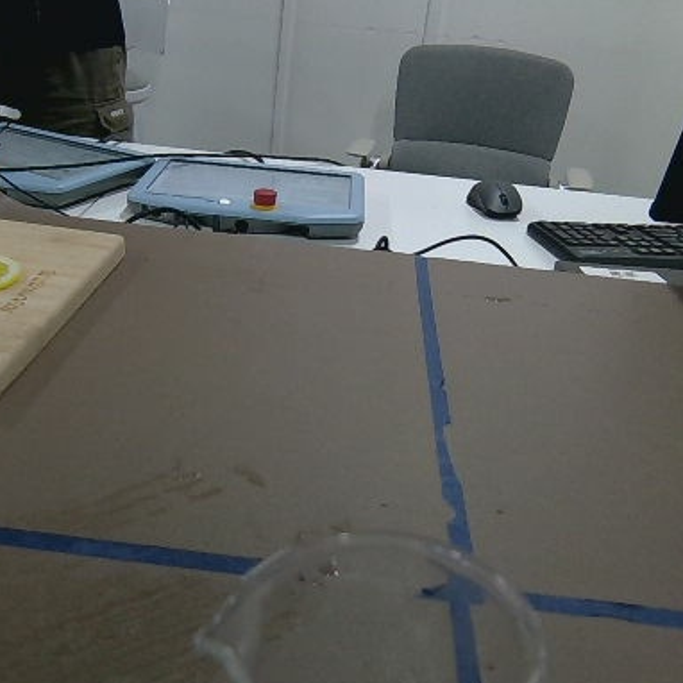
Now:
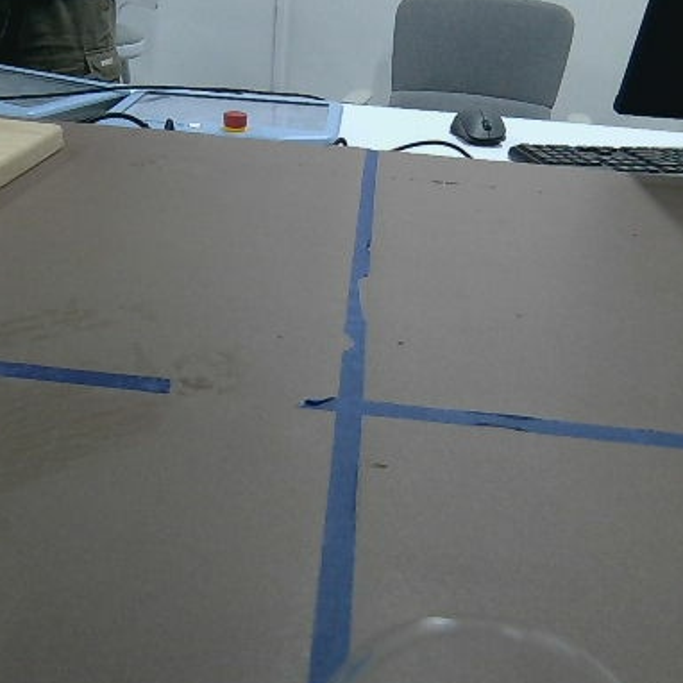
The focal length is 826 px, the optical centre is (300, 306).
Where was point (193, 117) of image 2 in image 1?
[222, 191]
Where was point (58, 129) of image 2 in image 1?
[120, 240]
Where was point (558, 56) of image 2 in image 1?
[558, 111]
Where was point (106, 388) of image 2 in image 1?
[234, 576]
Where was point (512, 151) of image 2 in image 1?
[531, 228]
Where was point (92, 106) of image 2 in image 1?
[118, 176]
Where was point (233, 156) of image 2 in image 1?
[288, 265]
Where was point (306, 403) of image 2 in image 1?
[423, 592]
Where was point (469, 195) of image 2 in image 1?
[523, 316]
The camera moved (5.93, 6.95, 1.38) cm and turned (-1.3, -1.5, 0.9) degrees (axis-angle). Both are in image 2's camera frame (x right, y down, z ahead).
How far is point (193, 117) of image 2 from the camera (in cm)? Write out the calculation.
Same point in image 1: (222, 191)
Lens distortion: small
Without the rotation = (222, 191) rotated by (1.3, 1.5, -0.9) degrees = (242, 173)
Shift in y = 173 - 117 = 56 px
Pixels from centre = 173 - 306 = -133 px
Depth = (focal length × move down - pixels from centre × move ahead) / shift = (826 × 6.95 - (-133) × 1.38) / 56 = (5740.7 - (-183.54)) / 56 = 5924.24 / 56 = 105.8 cm
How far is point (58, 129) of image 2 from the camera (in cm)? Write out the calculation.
Same point in image 1: (120, 240)
Lens distortion: small
Without the rotation = (120, 240) rotated by (1.3, 1.5, -0.9) degrees = (141, 224)
Shift in y = 224 - 129 = 95 px
Pixels from centre = 224 - 306 = -82 px
Depth = (focal length × move down - pixels from centre × move ahead) / shift = (826 × 6.95 - (-82) × 1.38) / 95 = (5740.7 - (-113.16)) / 95 = 5853.86 / 95 = 61.6 cm
